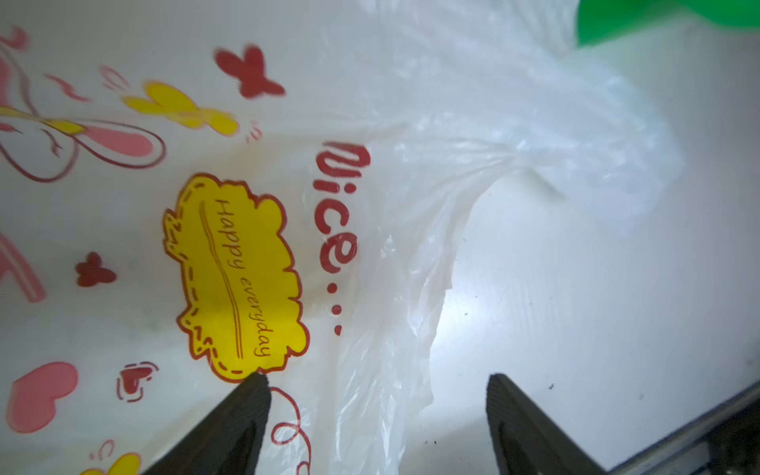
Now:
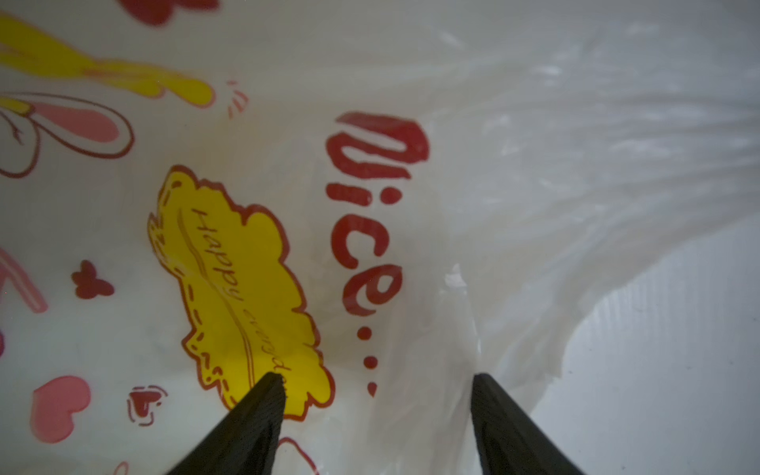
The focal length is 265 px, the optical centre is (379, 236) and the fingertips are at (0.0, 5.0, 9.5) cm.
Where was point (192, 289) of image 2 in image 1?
[192, 270]
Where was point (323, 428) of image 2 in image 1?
[300, 371]
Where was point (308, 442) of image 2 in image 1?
[288, 385]
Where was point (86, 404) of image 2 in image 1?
[72, 389]
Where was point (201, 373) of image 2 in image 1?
[193, 345]
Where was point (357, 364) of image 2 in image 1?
[327, 311]
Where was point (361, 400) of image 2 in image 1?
[330, 340]
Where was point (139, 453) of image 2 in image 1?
[126, 429]
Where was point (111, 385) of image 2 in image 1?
[100, 366]
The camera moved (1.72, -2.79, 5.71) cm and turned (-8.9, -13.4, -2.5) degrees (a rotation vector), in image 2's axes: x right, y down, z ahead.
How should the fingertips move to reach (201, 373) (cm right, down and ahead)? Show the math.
Same point in image 1: (193, 345)
Lens distortion: small
With the camera's turn undone = (193, 345) rotated by (8.9, 13.4, 2.5) degrees = (277, 284)
Disparity in y = 284 - 373 = -89 px
Pixels from centre = 284 - 236 = 48 px
Depth = (focal length · move down - pixels from centre · move ahead) / disparity = (265 · (-2.79) - 48 · 5.71) / (-89) = (-739.35 - 274.08) / (-89) = -1013.43 / (-89) = 11.4 cm
Right of the camera ≈ -7.7 cm
Down from the camera ≈ 5.5 cm
Offset = (right, down, depth) - fingertips = (-7.7, 5.5, 11.4) - (0.0, 5.0, 9.5) = (-7.7, 0.5, 1.9) cm
Would closing now pinch that exact spot? no
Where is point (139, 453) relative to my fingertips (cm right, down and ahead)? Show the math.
Same point in image 1: (126, 429)
Lens distortion: small
With the camera's turn undone = (126, 429) rotated by (8.9, 13.4, 2.5) degrees = (233, 341)
Disparity in y = 341 - 453 = -112 px
Pixels from centre = 341 - 236 = 105 px
Depth = (focal length · move down - pixels from centre · move ahead) / disparity = (265 · (-2.79) - 105 · 5.71) / (-112) = (-739.35 - 599.55) / (-112) = -1338.9 / (-112) = 12.0 cm
Right of the camera ≈ -10.9 cm
Down from the camera ≈ 9.2 cm
Offset = (right, down, depth) - fingertips = (-10.9, 9.2, 12.0) - (0.0, 5.0, 9.5) = (-10.9, 4.2, 2.5) cm
Would closing now pinch that exact spot? no
